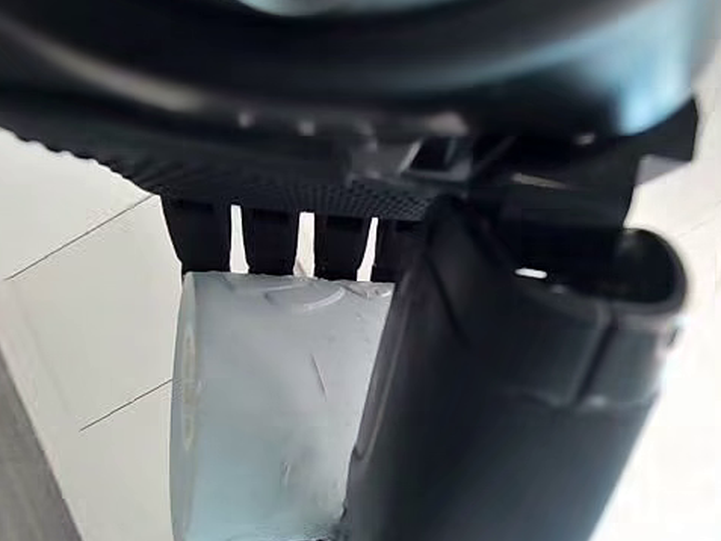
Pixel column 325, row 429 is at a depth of 9.6cm.
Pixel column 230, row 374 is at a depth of 9.7cm.
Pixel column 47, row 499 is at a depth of 99.1cm.
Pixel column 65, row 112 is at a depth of 4.7cm.
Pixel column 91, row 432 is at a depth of 105.4cm.
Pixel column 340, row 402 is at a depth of 10.0cm.
